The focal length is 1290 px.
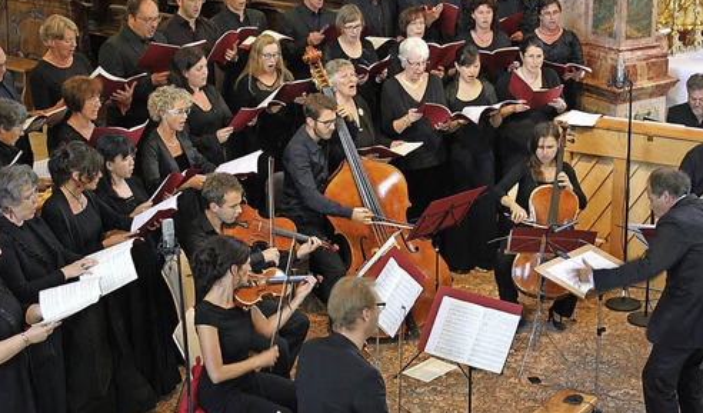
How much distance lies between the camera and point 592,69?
882 centimetres

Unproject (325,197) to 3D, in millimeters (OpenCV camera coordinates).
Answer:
(-138, -45, 6718)

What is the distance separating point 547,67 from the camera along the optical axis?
26.5 ft

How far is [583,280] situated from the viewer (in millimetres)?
5680

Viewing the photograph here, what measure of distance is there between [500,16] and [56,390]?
4.63 meters

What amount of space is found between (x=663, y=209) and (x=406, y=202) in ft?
5.05

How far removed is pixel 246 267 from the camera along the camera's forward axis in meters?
5.20

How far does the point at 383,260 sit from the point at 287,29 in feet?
9.23

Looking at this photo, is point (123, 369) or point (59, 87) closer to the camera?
point (123, 369)

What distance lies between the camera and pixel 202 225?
6.02 m

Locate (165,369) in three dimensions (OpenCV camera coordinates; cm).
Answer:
(-92, 80, 633)

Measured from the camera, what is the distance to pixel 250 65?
7.30 metres

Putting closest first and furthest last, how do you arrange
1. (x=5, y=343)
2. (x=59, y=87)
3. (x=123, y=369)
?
(x=5, y=343) < (x=123, y=369) < (x=59, y=87)

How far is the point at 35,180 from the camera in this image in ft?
17.3

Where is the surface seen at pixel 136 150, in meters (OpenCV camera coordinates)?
(-1.07, -0.28, 6.41)

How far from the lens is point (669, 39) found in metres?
10.0

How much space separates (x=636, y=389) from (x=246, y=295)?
2.23 meters

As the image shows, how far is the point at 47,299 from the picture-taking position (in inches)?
193

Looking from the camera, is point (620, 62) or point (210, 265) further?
point (620, 62)

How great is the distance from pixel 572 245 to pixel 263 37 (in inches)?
83.6

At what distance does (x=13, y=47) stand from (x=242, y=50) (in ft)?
13.1

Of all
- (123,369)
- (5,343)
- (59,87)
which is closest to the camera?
(5,343)
